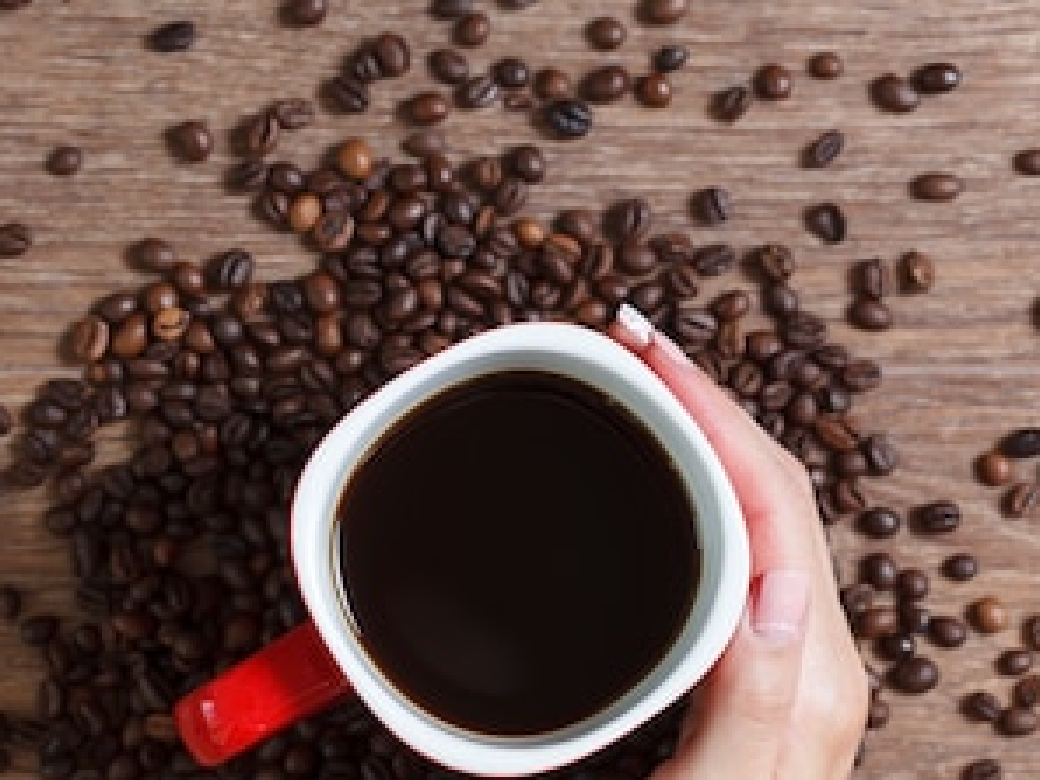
Question: How much does the red mug at 502,659 measure along its longest side? In m, please.
Answer: 0.121 m

Question: Compute the depth of the black coffee at 516,554 in camera coordinates. In m, please.
Answer: 0.676 m

Question: How wide is the black coffee at 516,554 from the gripper's point of view? In m, please.
Answer: 0.072 m

Question: Is the red mug at 502,659's width bigger than 0.2 m? Reply YES or NO.
Answer: NO

Question: what is distance of the red mug at 502,659 to the camera
In m, please.
Answer: 0.674 m

